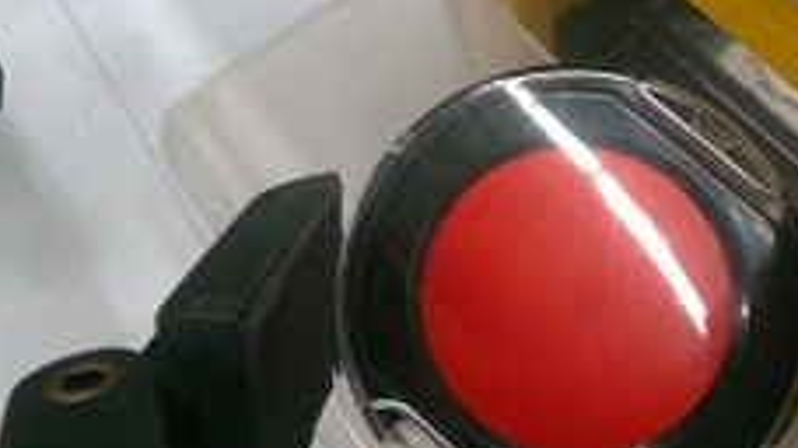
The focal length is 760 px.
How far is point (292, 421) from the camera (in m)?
0.08
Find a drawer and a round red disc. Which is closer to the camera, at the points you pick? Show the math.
Drawer: pixel (285, 106), depth ≈ 18.9 cm
Round red disc: pixel (575, 302), depth ≈ 8.2 cm
Compare the depths: 8.2 < 18.9
Closer to the camera: round red disc
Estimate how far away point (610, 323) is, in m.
0.08
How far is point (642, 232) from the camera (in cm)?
8.3
